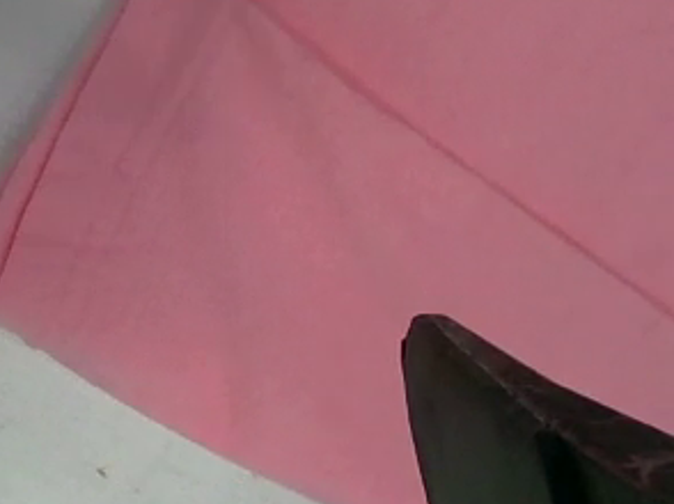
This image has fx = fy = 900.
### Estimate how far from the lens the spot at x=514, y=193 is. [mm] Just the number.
259

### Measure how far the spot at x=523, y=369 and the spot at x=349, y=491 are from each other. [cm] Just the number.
17.2

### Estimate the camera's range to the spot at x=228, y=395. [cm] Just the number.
25.9

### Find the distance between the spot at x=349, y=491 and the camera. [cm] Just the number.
28.2

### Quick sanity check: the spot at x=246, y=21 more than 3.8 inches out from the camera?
Yes

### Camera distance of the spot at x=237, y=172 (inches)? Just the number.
9.3

